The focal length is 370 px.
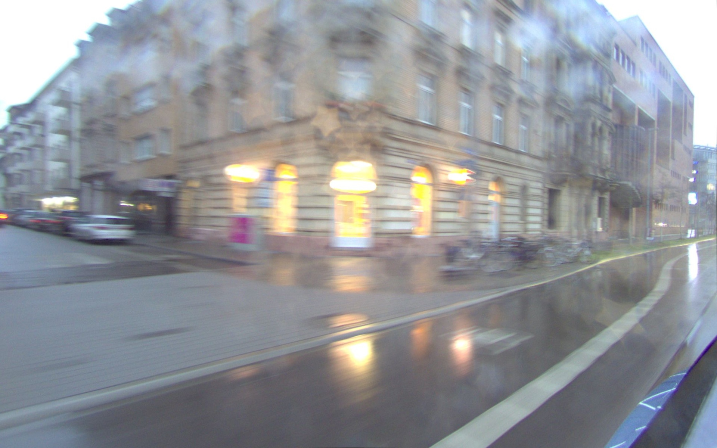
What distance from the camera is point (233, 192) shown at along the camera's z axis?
18.4 m

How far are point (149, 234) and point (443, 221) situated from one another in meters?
19.0

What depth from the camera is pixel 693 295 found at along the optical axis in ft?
25.7

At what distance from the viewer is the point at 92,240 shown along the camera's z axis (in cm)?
1850

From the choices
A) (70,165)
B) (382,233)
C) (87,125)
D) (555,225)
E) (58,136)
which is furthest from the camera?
(58,136)

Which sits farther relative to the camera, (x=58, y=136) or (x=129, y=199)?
(x=58, y=136)

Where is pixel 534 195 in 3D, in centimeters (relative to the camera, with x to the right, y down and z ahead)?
(1066, -137, 2179)

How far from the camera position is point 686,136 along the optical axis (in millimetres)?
52674

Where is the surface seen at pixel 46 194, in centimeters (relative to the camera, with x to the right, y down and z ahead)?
(-3178, -251, 3836)

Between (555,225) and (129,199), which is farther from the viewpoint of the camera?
(129,199)

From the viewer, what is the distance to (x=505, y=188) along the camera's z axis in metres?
19.9

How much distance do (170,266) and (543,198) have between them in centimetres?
2069

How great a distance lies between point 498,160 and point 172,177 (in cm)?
1891

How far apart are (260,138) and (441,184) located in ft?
26.9

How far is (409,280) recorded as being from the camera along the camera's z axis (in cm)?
924

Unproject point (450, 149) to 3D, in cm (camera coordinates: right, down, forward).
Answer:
(431, -300, 1640)

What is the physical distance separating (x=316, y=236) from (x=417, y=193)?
19.9ft

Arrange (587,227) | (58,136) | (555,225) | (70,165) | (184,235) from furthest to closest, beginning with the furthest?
(58,136) → (70,165) → (587,227) → (555,225) → (184,235)

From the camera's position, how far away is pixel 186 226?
21629mm

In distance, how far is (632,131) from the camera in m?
31.8

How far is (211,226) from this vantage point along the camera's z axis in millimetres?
19298

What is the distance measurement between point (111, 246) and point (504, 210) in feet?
64.5
